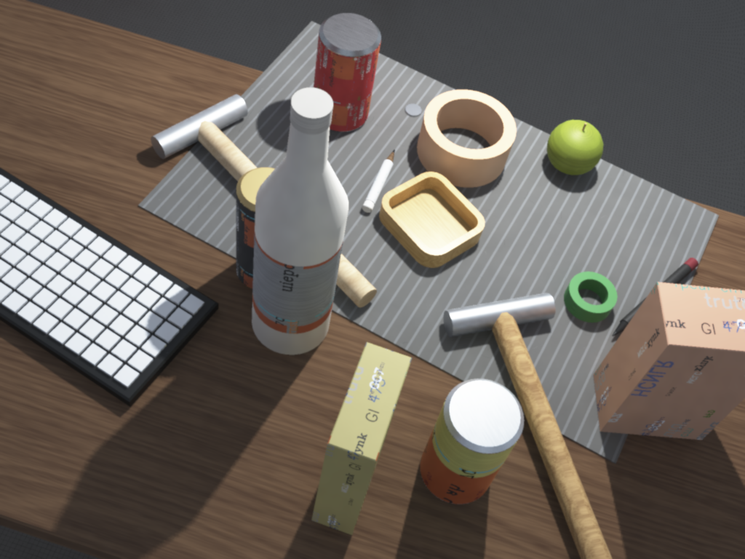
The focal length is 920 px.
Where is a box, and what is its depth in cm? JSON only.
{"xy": [359, 437], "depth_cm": 66.6}
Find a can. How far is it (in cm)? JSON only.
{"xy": [347, 67], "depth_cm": 96.2}
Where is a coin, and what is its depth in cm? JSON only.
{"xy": [413, 110], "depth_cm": 107.9}
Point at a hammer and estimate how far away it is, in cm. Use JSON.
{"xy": [535, 405], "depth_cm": 85.5}
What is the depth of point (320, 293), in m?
0.81
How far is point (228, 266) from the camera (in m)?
0.93
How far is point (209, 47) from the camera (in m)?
2.29
